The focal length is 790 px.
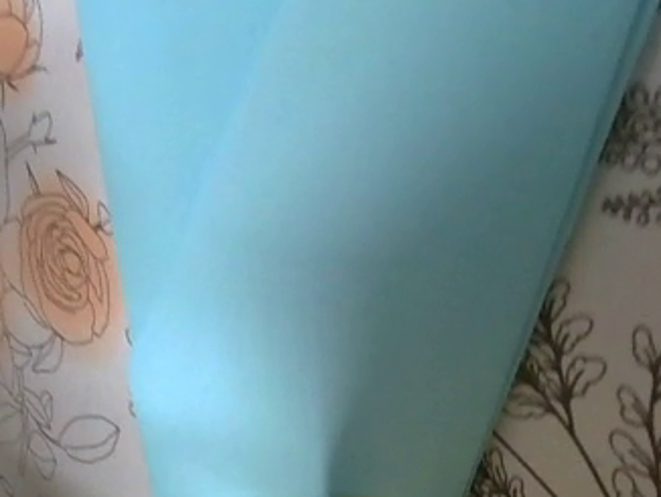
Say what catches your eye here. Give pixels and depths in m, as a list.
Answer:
- paper (410, 155): 0.079 m

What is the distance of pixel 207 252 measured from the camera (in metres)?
0.100

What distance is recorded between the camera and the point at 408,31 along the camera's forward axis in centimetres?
7.6

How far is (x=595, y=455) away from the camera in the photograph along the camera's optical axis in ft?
0.253

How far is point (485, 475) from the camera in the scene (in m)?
0.086

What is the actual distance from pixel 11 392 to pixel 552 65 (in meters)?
0.125

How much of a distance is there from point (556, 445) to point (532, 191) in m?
0.026

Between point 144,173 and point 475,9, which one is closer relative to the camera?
point 475,9

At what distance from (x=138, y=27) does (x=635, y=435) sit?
0.245 feet

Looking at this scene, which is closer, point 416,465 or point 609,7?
point 609,7

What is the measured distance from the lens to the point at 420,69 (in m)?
0.076

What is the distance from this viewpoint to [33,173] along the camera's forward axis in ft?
0.430

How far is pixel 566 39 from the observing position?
2.67 inches

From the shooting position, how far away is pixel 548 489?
0.081 m

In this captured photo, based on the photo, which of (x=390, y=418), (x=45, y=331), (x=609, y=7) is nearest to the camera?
(x=609, y=7)

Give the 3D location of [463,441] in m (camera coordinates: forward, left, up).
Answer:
(0.085, -0.014, -0.020)

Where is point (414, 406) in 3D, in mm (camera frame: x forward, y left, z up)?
(87, -9, -17)
